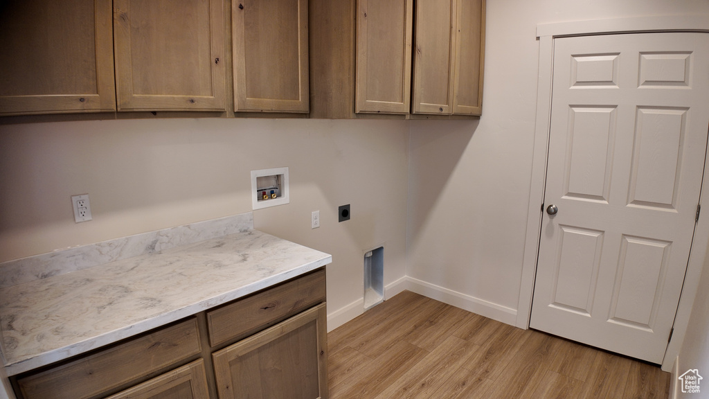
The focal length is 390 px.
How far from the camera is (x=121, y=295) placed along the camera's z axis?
4.52 ft

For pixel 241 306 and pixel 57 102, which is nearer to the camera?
pixel 57 102

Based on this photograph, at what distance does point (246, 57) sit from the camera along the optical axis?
166cm

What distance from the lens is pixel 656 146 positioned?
7.29ft

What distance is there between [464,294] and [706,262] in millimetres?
1490

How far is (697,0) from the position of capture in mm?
2021

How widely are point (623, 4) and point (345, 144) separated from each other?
1.78m

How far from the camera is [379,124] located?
288 cm

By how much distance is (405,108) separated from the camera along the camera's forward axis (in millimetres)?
2154

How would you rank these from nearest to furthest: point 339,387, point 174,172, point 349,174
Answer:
point 174,172 < point 339,387 < point 349,174

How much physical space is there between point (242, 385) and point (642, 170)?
7.88 feet

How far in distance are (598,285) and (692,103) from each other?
45.7 inches

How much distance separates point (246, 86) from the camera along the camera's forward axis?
66.1 inches

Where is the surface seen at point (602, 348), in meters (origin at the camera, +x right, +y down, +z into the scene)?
(1.62, 0.97, 2.57)

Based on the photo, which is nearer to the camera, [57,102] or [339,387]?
[57,102]

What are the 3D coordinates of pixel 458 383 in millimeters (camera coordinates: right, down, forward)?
(595, 1056, 2258)

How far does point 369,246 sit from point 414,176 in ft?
2.34

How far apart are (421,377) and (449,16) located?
214 cm

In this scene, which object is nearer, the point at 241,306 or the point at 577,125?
the point at 241,306

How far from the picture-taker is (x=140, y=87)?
1394mm

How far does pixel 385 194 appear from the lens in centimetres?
308

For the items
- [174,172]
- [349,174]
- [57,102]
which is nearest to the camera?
[57,102]

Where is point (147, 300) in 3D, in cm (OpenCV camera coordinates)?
(-70, 34, 134)
